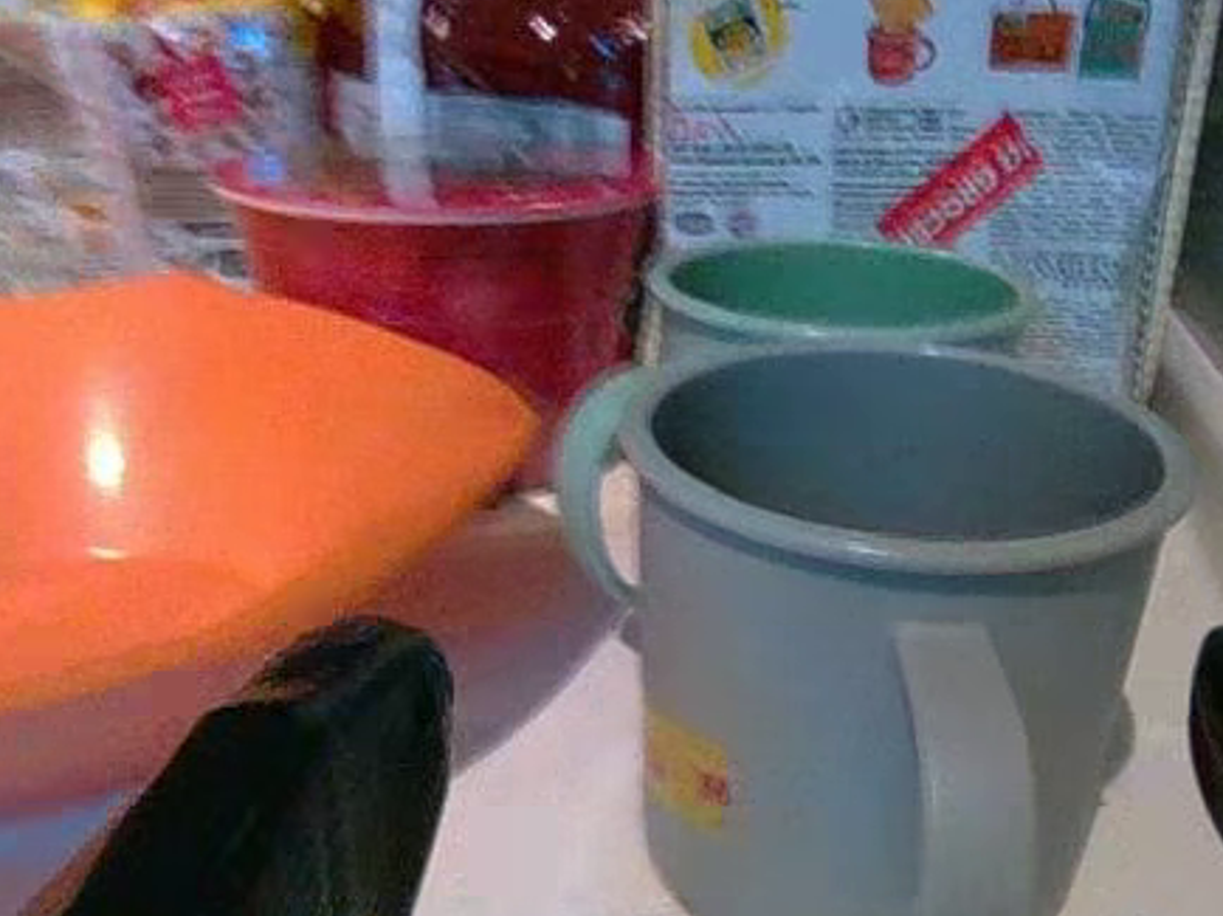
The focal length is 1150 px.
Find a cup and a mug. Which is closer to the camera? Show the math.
Cup: pixel (841, 291), depth ≈ 26.4 cm
Mug: pixel (897, 545), depth ≈ 13.4 cm
Comparison: 13.4 < 26.4
Answer: mug
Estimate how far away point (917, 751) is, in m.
0.131
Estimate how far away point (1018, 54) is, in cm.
26.1
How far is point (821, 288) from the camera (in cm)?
26.5
